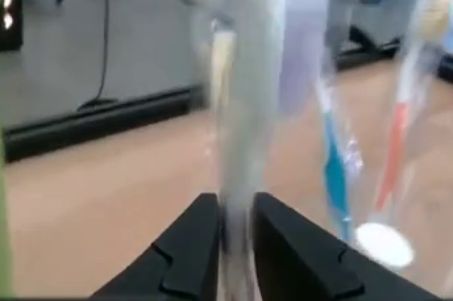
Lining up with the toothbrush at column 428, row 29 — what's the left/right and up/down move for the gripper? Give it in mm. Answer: 108 mm right, 32 mm up.
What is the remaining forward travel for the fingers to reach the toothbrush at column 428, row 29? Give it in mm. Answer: Roughly 123 mm.
